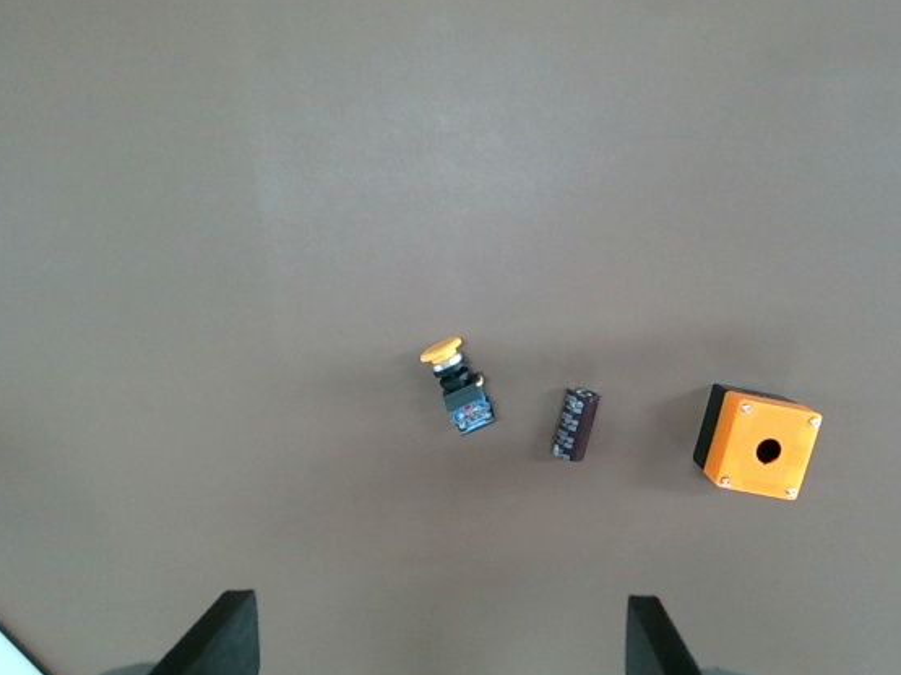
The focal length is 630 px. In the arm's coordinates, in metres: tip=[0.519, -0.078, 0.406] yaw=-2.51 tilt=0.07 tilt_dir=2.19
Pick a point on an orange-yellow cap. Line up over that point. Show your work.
Orange-yellow cap: pixel (447, 348)
Where the gripper would land: (473, 365)
Offset right in the image: about -0.021 m
Offset up in the image: about 0.019 m
Image right, in the arm's axes = (cos(yaw), sin(yaw)) = (cos(-2.51), sin(-2.51)) = (-0.807, -0.590)
Image up, in the arm's axes = (-sin(yaw), cos(yaw)) = (0.590, -0.807)
Move = offset right * image right + offset up * image up = -0.021 * (-0.807, -0.590) + 0.019 * (0.590, -0.807) = (0.028, -0.003) m
Goal = tip + move = (0.519, -0.078) + (0.028, -0.003) = (0.547, -0.081) m
Distance to move = sqrt(0.028^2 + (-0.003)^2) = 0.028 m
Lined up before moving (within 0.02 m)? 0.028 >= 0.02, so no
